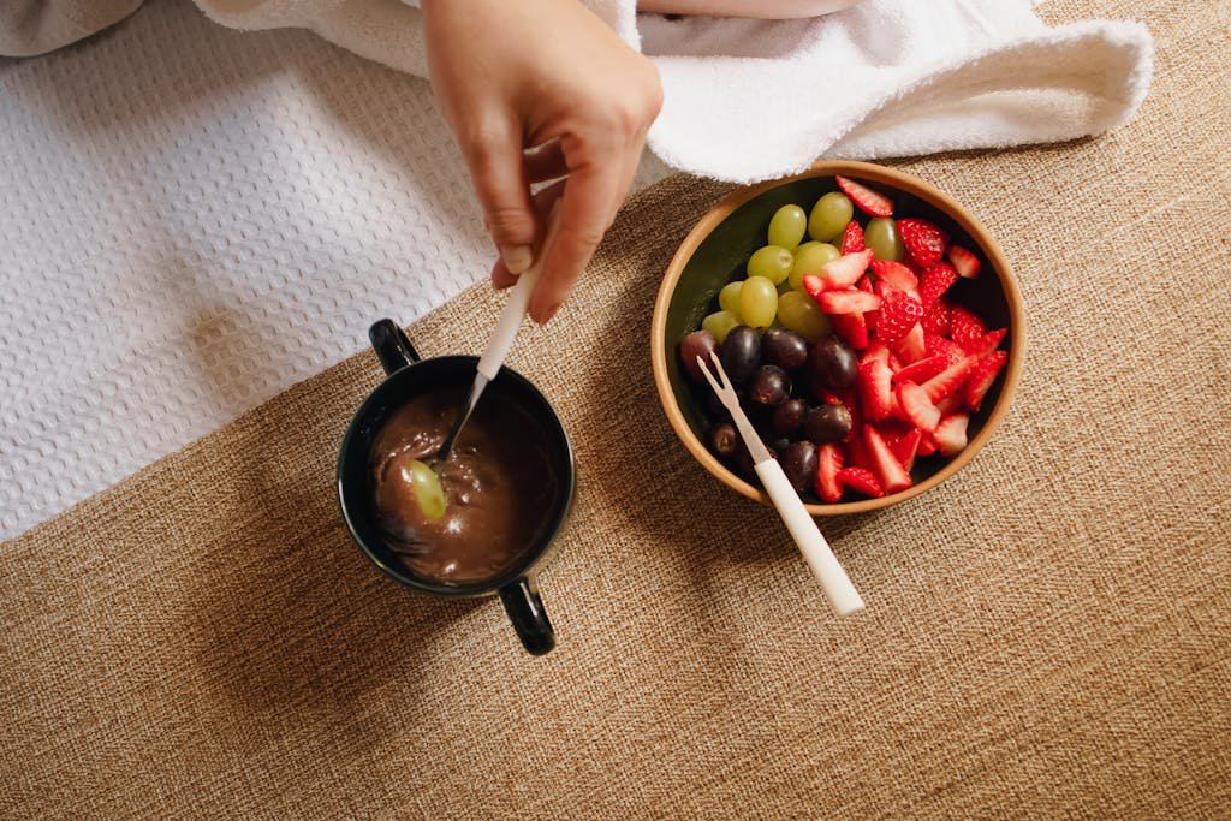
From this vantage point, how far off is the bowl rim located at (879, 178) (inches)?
23.5 inches

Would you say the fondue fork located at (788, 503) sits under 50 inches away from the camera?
yep

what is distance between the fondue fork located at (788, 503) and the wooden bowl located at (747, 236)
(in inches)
6.0 inches

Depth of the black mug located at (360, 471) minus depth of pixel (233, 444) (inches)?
-3.7 inches

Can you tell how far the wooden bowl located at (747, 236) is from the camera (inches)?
24.5 inches

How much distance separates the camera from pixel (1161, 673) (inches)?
24.1 inches

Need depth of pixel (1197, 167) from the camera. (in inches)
25.2 inches

